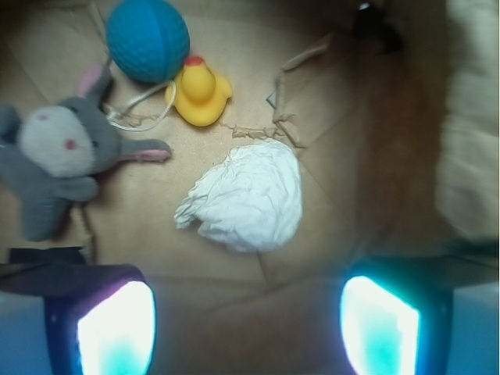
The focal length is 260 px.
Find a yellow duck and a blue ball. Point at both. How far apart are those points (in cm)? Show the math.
Yellow duck: pixel (199, 94), depth ~ 12.8 cm
Blue ball: pixel (148, 39), depth ~ 11.0 cm
Gap across the image ~ 2.8 cm
Depth gap = 12.8 - 11.0 = 1.8 cm
Total distance = sqrt(gap across the image**2 + depth gap**2) = sqrt(2.8**2 + 1.8**2) = 3.3 cm
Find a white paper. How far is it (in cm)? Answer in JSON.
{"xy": [248, 194], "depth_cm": 11.2}
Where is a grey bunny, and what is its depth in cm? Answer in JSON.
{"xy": [54, 159], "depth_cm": 9.9}
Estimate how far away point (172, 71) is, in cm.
12.5
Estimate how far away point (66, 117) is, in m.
0.10
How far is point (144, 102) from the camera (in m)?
0.14
